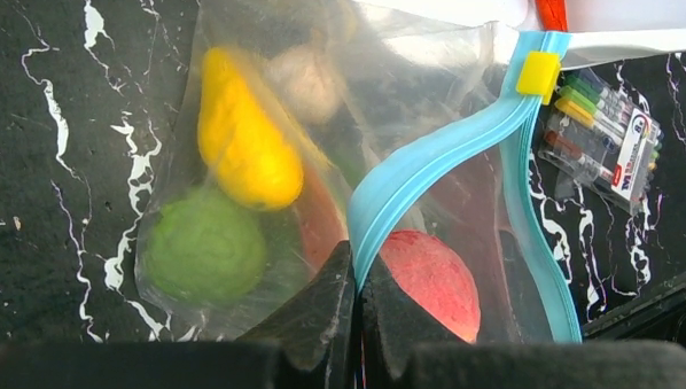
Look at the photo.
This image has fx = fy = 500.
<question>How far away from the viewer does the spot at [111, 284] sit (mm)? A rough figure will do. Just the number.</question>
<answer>327</answer>
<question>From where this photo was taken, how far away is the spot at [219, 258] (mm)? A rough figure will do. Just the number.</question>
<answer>281</answer>
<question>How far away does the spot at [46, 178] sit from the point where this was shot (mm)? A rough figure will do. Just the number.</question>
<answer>315</answer>
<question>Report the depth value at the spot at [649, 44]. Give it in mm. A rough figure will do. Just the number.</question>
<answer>308</answer>
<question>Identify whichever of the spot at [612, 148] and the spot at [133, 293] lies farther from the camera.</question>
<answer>spot at [612, 148]</answer>
